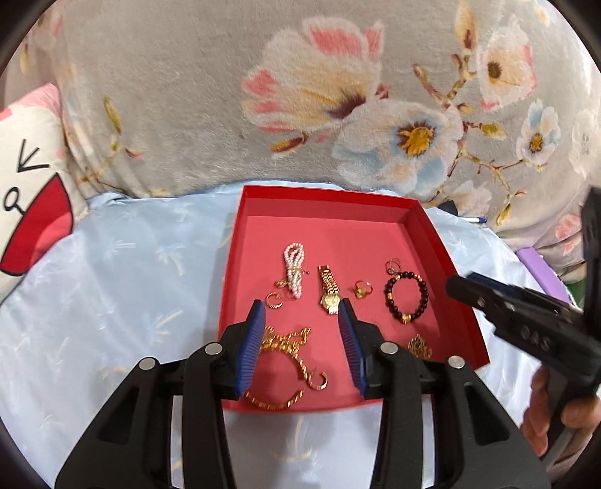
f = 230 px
The camera's distance to the gold watch @ (329, 294) comes out to 23.3 cm.
As far as I can tell, the red tray @ (453, 321) is 20.8 cm from the camera.
From the camera, the grey floral blanket @ (301, 113) is more distant than the gold pendant @ (419, 346) by 7.6 cm.
Point (240, 260) lies at roughly 25.1 cm from the camera.
The estimated distance from the gold watch @ (329, 294) to the gold pendant @ (419, 346) is 11.5 cm.
Relative to the camera, point (313, 234) sits at a depth of 29.5 cm.
The estimated distance from point (369, 360) to the red tray @ (453, 321) is 20.6 cm.
The camera sees point (440, 199) at a depth of 41.2 cm.
